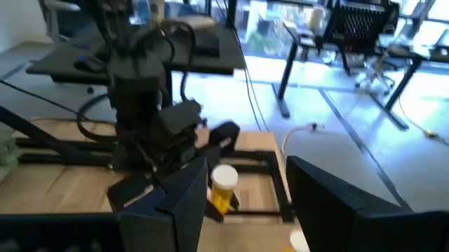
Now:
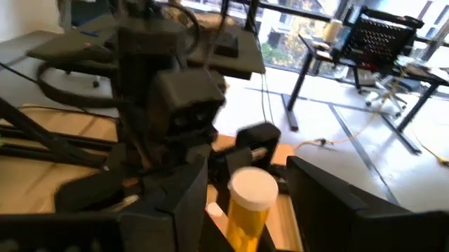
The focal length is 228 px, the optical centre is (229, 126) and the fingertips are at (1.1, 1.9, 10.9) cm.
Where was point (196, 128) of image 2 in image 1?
[183, 136]
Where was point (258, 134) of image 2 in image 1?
[224, 131]
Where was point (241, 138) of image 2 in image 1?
[213, 135]
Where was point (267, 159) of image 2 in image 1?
[232, 145]
